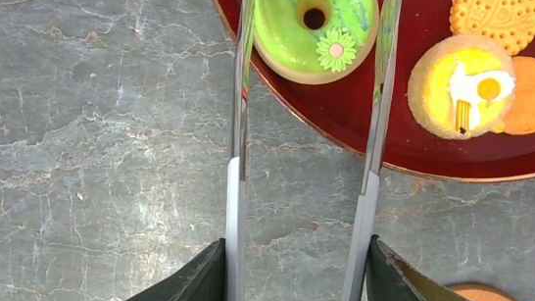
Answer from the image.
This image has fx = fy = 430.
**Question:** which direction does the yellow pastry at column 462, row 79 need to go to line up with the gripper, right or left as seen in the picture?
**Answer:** left

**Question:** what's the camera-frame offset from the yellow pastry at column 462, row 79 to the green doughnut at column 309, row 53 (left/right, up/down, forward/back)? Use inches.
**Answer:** 2.9 inches left / 0.6 inches up / 0.4 inches forward

